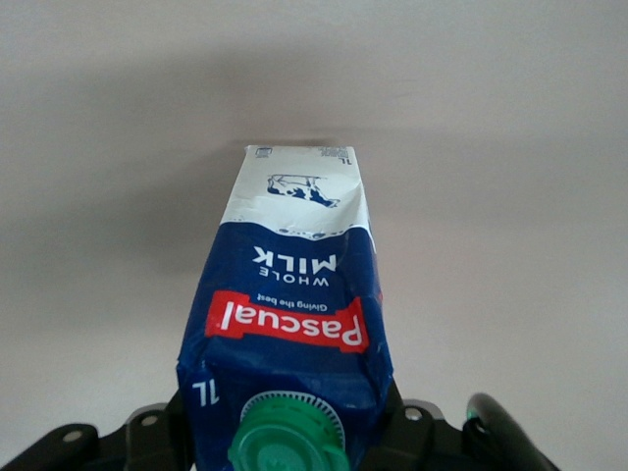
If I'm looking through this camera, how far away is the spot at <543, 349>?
0.451 metres.
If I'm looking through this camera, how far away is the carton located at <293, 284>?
0.145 metres.
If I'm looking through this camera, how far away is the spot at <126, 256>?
0.361 metres.
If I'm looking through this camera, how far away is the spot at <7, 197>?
0.325 metres.
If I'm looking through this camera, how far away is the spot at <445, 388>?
0.479 metres.
